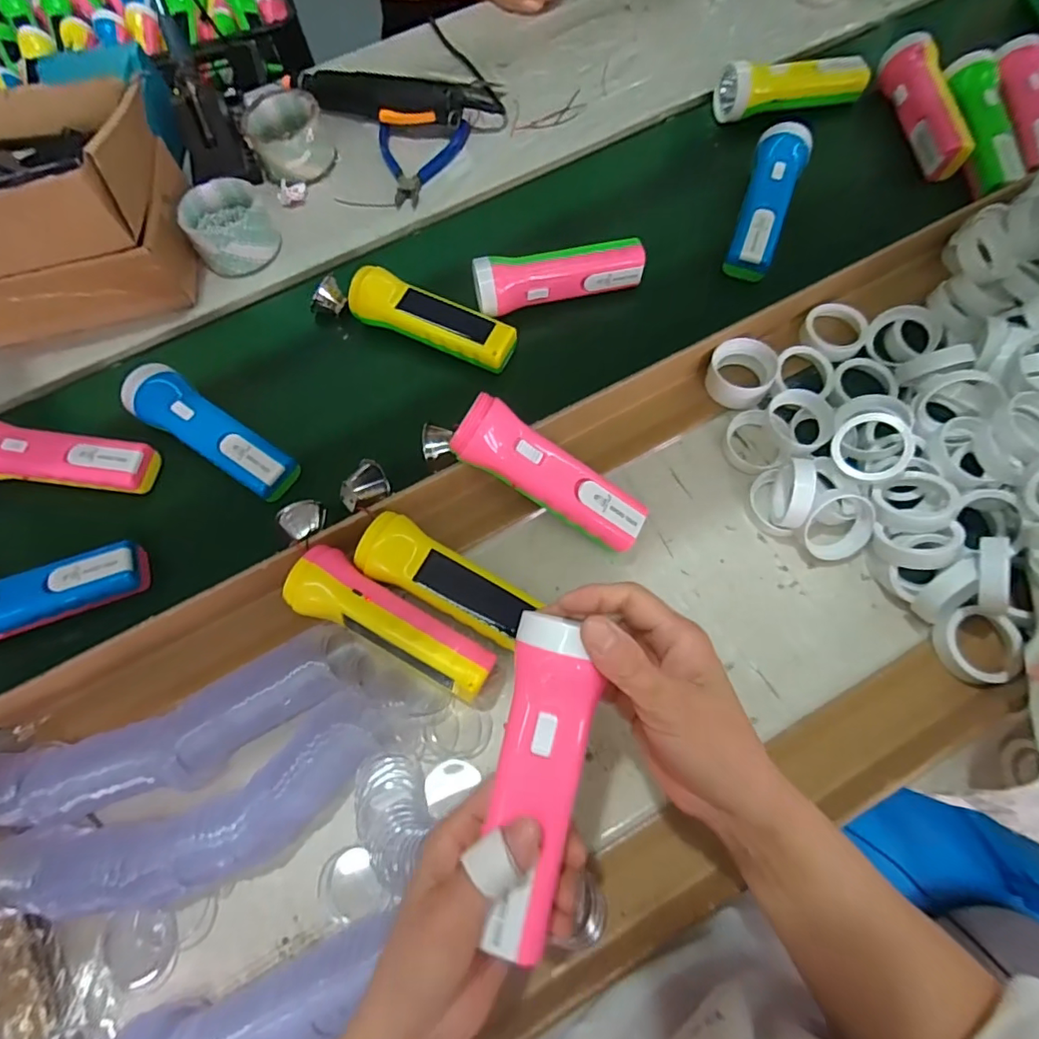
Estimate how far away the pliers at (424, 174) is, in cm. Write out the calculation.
Opposite edges: (378, 134), (470, 134)
True size parallel to the image plane ≈ 10.4 cm
Size in pixels = 470 - 378 = 92 px
Focal length ≈ 540 px
Depth = focal length · true size / size in pixels = 540 · 10.4 / 92 = 61.0 cm
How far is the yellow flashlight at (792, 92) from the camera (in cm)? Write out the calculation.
Opposite edges: (712, 96), (870, 69)
True size parallel to the image plane ≈ 17.9 cm
Size in pixels = √((870 - 712)² + (96 - 69)²) = 160 px
Depth = focal length · true size / size in pixels = 540 · 17.9 / 160 = 60.4 cm
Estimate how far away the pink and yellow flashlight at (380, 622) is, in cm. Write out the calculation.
Opposite edges: (291, 568), (491, 673)
True size parallel to the image plane ≈ 16.3 cm
Size in pixels = √((491 - 291)² + (673 - 568)²) = 226 px
Depth = focal length · true size / size in pixels = 540 · 16.3 / 226 = 38.9 cm
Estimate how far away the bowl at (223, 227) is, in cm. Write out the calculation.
Opposite edges: (207, 181), (251, 275)
True size parallel to the image plane ≈ 10.8 cm
Size in pixels = √((251 - 207)² + (275 - 181)²) = 104 px
Depth = focal length · true size / size in pixels = 540 · 10.8 / 104 = 56.1 cm
